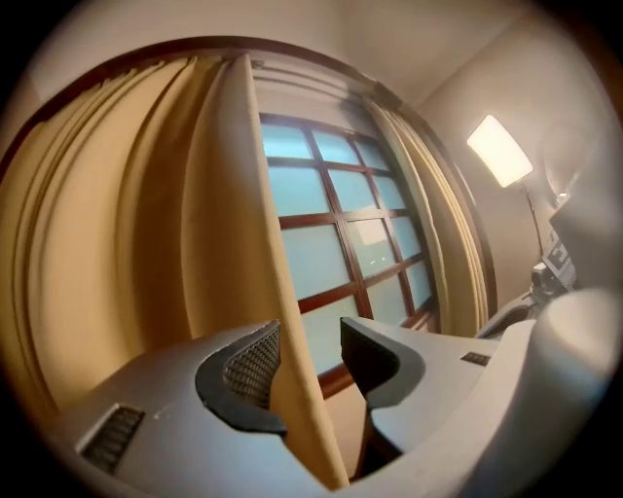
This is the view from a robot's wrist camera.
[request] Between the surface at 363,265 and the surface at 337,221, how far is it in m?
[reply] 0.192m.
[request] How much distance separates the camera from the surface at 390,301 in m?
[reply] 0.547m.
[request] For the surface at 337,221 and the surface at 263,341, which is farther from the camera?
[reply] The surface at 337,221.
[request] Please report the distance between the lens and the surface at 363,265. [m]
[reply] 0.531m.
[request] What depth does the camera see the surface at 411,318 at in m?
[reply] 0.570m.
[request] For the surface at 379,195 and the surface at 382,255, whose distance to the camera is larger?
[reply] The surface at 379,195.
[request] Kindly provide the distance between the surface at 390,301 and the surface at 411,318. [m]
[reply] 0.180m.
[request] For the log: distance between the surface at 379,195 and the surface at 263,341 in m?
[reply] 0.779m.
